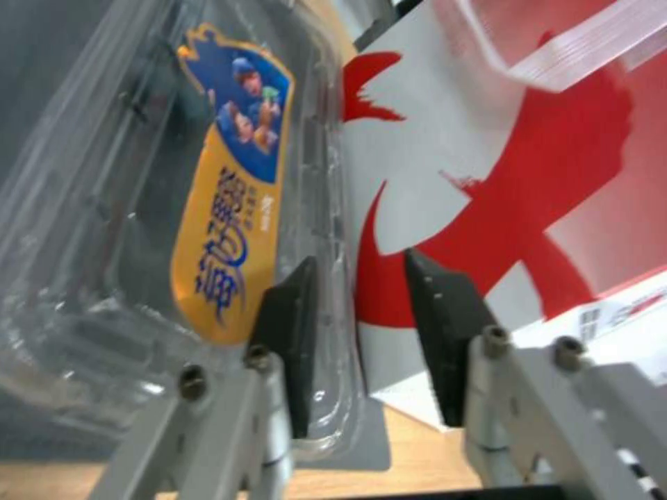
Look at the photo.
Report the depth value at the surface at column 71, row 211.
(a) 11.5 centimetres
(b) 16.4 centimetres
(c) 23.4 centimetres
a
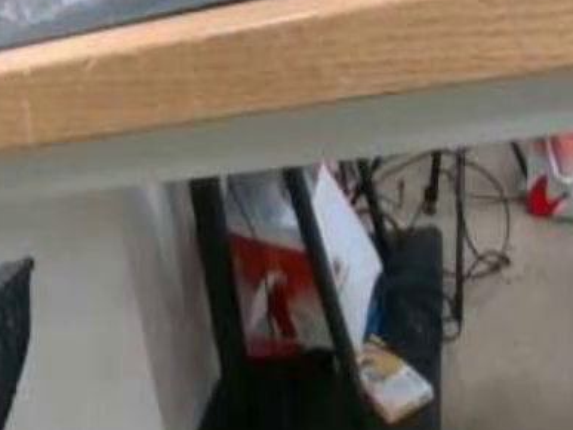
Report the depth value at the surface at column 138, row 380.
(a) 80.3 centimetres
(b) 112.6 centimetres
b
